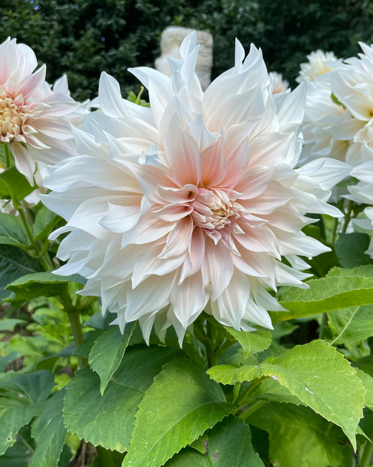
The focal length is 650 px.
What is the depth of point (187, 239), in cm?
46.3
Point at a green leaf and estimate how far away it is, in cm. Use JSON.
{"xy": [312, 381], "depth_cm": 44.0}
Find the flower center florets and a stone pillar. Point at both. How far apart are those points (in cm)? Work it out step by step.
Flower center florets: pixel (214, 209), depth ~ 46.1 cm
Stone pillar: pixel (174, 52), depth ~ 396.4 cm
Difference in the image plane ~ 109.8 cm
Depth difference = 396.4 - 46.1 = 350.3 cm
Total distance = sqrt(difference in the image plane**2 + depth difference**2) = sqrt(109.8**2 + 350.3**2) = 367.1 cm
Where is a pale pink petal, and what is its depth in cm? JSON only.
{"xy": [182, 155], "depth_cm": 45.1}
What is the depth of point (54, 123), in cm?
67.0
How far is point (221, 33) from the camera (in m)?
4.898
